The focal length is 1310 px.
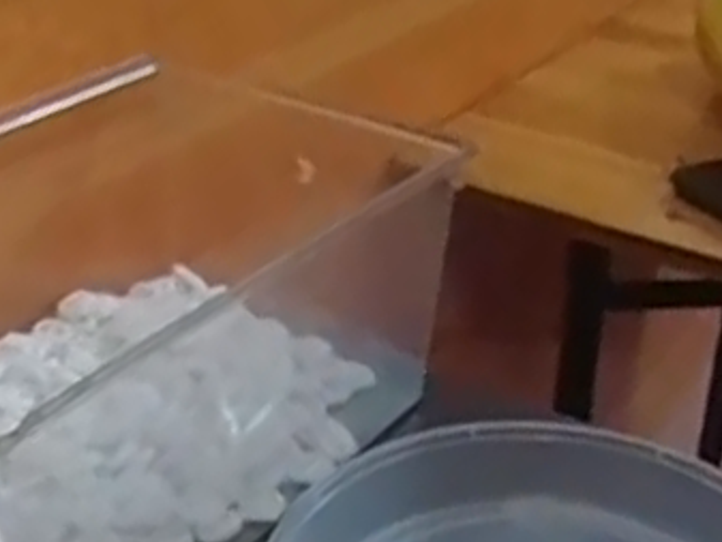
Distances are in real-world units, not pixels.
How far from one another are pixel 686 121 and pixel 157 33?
50.5 cm

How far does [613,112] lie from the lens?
3.854ft

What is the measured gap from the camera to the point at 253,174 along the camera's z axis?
33.20 inches

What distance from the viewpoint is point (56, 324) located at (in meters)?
0.70

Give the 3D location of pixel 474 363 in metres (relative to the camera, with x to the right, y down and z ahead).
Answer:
(0.112, 0.091, 1.285)

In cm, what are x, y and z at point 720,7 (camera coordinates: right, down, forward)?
(29.4, -21.5, 107.1)

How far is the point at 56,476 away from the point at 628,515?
0.869 feet

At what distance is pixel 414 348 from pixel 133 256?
0.562 ft

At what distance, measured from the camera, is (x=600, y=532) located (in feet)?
1.97

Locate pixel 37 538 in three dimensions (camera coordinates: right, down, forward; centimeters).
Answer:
(-14.0, 11.7, 57.5)

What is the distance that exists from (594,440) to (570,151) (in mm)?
464

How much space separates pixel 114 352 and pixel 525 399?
666mm

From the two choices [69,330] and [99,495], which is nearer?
[99,495]

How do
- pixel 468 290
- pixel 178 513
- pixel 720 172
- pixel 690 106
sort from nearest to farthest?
pixel 178 513, pixel 720 172, pixel 690 106, pixel 468 290

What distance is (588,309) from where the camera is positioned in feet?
3.81

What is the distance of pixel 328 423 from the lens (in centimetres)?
67.2

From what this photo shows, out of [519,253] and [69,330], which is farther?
[519,253]

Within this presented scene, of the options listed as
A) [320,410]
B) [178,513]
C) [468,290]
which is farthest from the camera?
[468,290]

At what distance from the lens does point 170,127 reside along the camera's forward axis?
2.561 ft

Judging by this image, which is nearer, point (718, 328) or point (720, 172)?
point (720, 172)

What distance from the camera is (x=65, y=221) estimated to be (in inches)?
28.30

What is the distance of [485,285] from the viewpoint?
1210 millimetres

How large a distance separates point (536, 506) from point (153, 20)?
0.36 m
